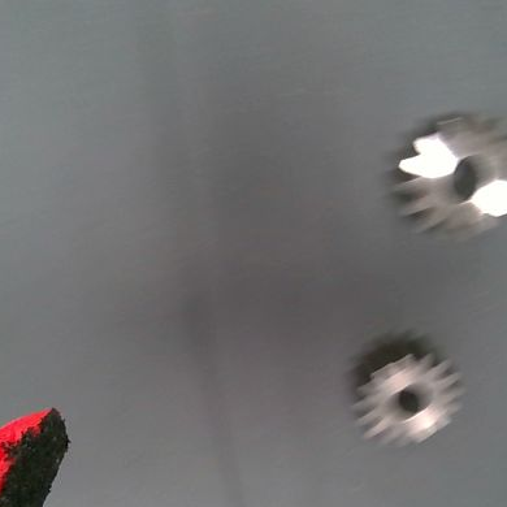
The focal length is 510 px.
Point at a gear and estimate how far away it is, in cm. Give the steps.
Position in the image: (466, 165)
Endpoints: (445, 119), (476, 232)
Apparent span = sqrt((476 - 445)**2 + (232 - 119)**2) = 117 px
Physical span ~ 4.6 cm
Distance from the camera = focal length * physical span / apparent span = 510 * 4.6 / 117 = 20.1 cm
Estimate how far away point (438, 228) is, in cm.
20.0
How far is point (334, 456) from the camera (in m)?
0.243
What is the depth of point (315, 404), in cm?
23.0
